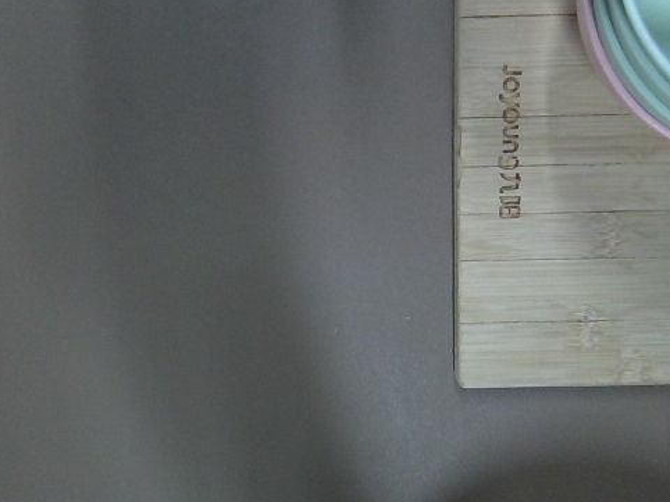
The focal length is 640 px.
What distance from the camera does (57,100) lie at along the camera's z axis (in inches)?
12.54

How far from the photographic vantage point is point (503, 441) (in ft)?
1.098

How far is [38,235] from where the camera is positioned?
1.082 feet

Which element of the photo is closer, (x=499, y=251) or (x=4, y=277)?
(x=499, y=251)

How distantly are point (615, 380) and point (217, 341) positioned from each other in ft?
0.653

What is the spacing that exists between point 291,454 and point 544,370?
138mm

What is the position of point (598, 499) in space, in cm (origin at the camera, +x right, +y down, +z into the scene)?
(13.9, 13.2, 33.7)

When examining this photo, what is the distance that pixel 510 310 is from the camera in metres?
0.307

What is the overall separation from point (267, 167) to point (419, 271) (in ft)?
0.301

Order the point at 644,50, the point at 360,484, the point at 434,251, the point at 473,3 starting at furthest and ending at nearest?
1. the point at 360,484
2. the point at 434,251
3. the point at 473,3
4. the point at 644,50

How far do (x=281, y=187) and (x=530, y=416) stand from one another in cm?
17.4

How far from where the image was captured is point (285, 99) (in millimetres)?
313

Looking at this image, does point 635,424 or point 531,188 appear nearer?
point 531,188

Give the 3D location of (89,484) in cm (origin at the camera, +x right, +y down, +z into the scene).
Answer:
(-13.1, 12.5, 35.0)

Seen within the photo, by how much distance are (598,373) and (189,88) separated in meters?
0.243

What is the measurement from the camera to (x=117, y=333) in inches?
13.23

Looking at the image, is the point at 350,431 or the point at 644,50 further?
the point at 350,431

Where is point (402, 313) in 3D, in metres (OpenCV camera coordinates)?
(0.034, 0.032, 0.327)

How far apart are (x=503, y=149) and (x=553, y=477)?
6.90 inches

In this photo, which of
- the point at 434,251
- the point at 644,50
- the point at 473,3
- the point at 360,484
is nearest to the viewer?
the point at 644,50

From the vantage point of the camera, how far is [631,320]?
305mm

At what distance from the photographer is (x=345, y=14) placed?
0.305 meters

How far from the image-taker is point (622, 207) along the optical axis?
0.296 meters
